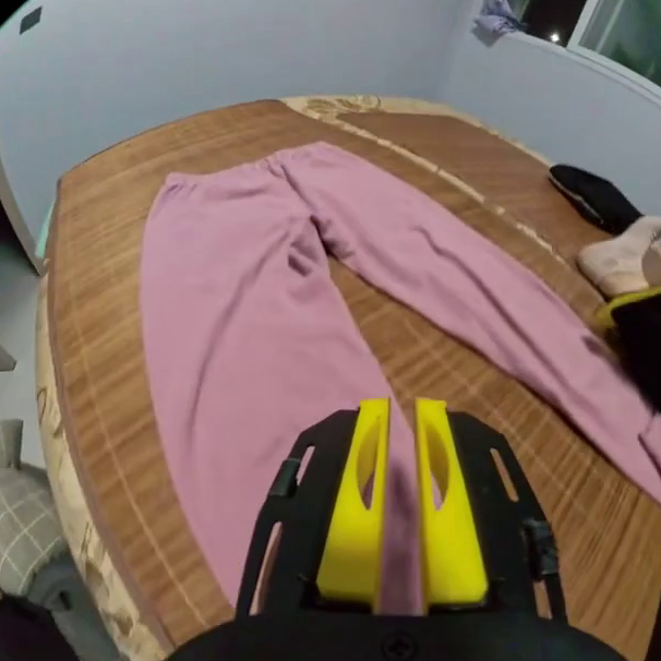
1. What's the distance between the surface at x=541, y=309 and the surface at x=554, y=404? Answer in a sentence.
The distance separating the surface at x=541, y=309 and the surface at x=554, y=404 is roughly 152 mm.
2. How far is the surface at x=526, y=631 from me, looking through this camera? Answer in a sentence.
The picture puts the surface at x=526, y=631 at a depth of 29 mm.
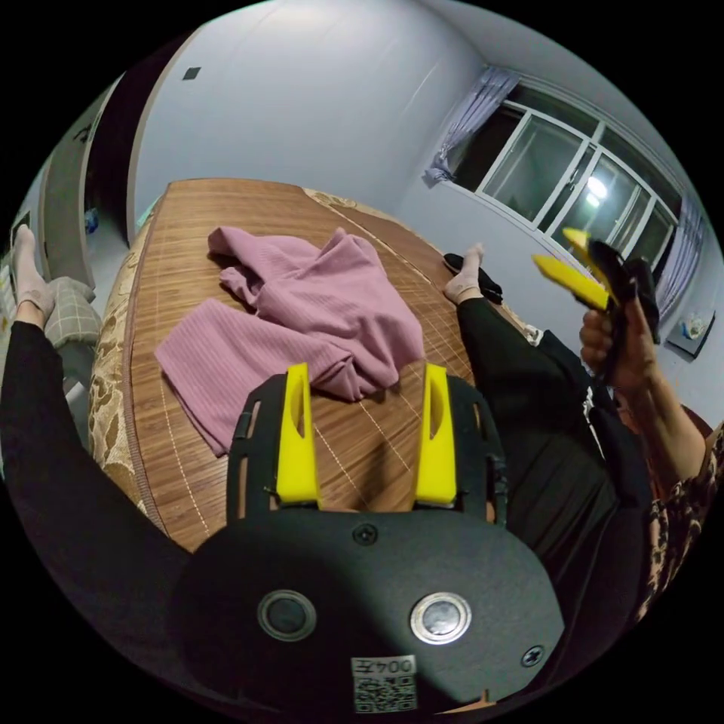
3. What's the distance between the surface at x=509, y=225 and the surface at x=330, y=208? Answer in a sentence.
The distance separating the surface at x=509, y=225 and the surface at x=330, y=208 is roughly 1862 mm.
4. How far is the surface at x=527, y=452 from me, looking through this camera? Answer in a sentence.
The picture puts the surface at x=527, y=452 at a depth of 244 mm.
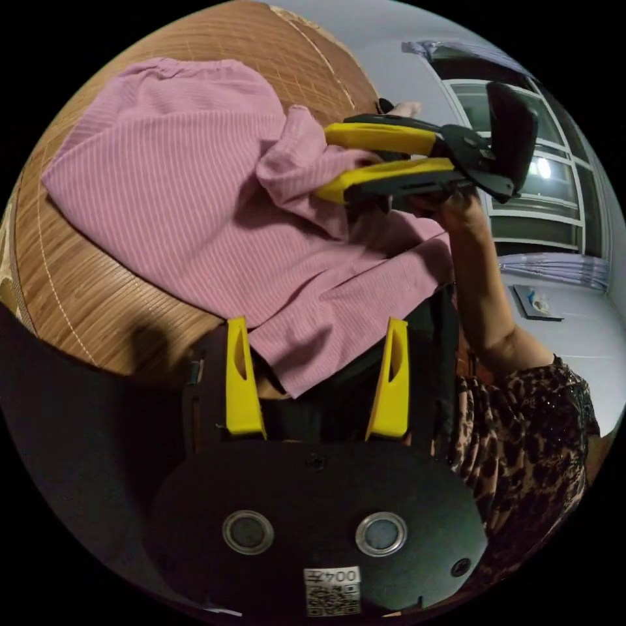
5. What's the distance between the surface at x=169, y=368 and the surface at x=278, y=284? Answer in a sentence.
The distance separating the surface at x=169, y=368 and the surface at x=278, y=284 is roughly 106 mm.
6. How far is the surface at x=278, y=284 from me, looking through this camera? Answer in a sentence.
The picture puts the surface at x=278, y=284 at a depth of 155 mm.
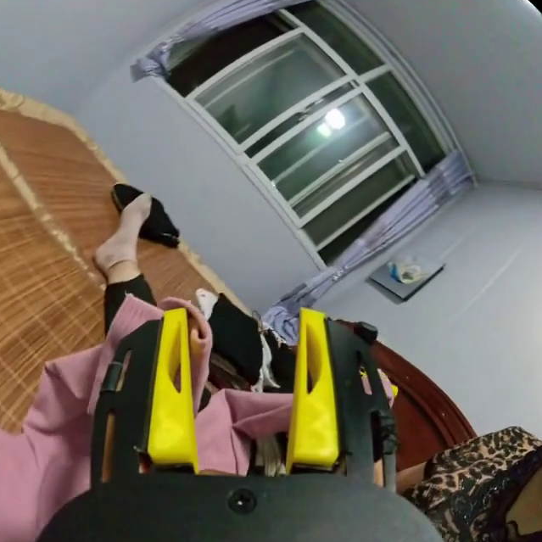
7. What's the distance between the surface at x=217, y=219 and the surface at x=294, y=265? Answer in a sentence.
The distance separating the surface at x=217, y=219 and the surface at x=294, y=265 is roughly 872 mm.
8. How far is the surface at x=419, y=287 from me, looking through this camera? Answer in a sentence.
The picture puts the surface at x=419, y=287 at a depth of 1674 mm.
